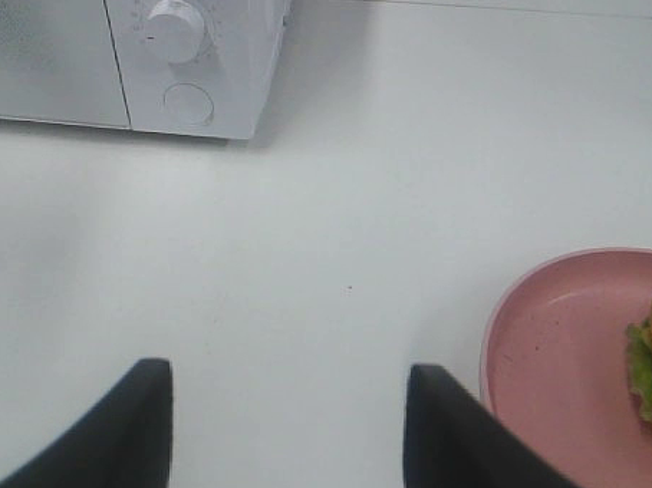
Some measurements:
Please determine how far apart the spot at 224,290 and the spot at 49,409 are. (in centimeters) Answer: 12.0 centimeters.
Please determine how far apart the spot at 194,106 and the spot at 325,449 are. (in centimeters) Answer: 25.2 centimeters.
Please determine how far apart the spot at 332,307 and the spot at 154,257 are. (in centimeters) Answer: 12.1 centimeters.
Give me the depth of the spot at 49,409. (in centimeters) Answer: 38.7 centimeters.
Next: the spot at 38,373 or the spot at 194,106, which is closer to the camera? Answer: The spot at 38,373.
